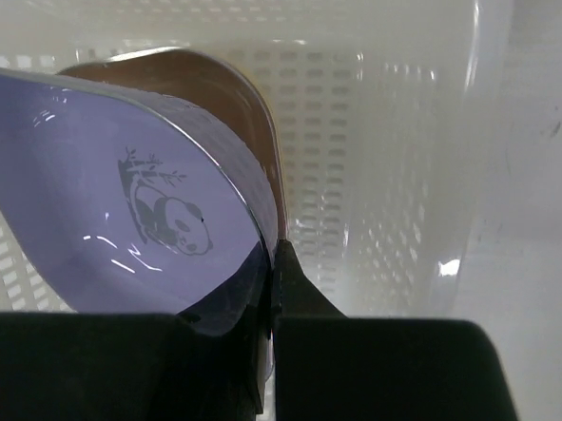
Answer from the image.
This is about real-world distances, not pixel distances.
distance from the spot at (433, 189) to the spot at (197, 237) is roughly 15 cm
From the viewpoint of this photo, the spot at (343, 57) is 21 cm away.
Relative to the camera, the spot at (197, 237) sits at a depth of 20 cm.
